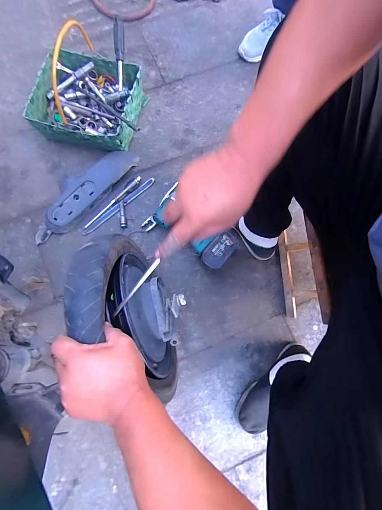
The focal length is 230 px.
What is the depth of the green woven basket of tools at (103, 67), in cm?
76.7
